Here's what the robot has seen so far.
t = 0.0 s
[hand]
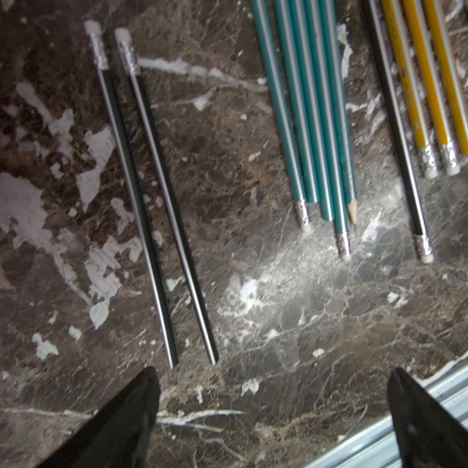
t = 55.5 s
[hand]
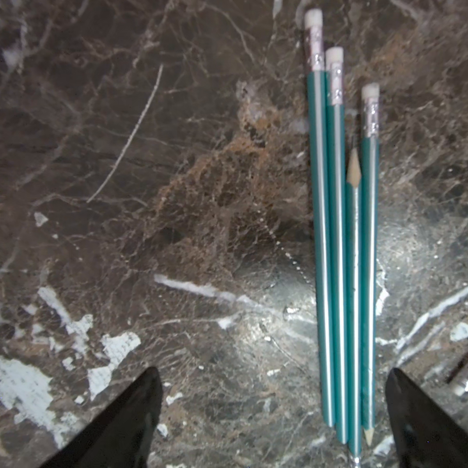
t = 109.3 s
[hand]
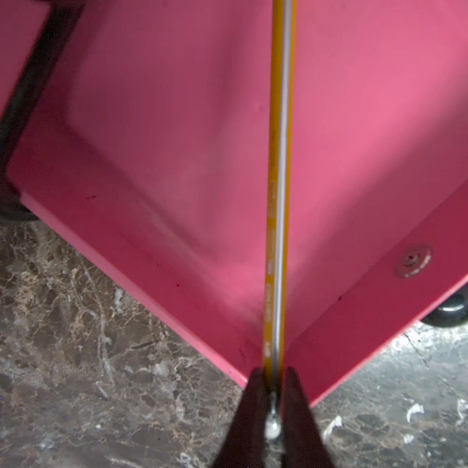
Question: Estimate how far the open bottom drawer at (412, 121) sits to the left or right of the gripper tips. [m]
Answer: Just about 0.057 m to the right.

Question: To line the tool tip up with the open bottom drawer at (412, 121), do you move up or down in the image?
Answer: Should be up.

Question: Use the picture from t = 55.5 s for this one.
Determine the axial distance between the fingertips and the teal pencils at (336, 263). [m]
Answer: 0.045 m more.

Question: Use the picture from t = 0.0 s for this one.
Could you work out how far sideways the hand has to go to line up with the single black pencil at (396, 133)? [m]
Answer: Approximately 0.072 m to the right.

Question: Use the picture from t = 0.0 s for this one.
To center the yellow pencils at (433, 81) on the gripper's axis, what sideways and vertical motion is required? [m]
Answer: Move the gripper 0.090 m to the right and 0.093 m up.

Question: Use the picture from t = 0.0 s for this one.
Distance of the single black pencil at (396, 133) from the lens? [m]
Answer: It's about 0.152 m away.

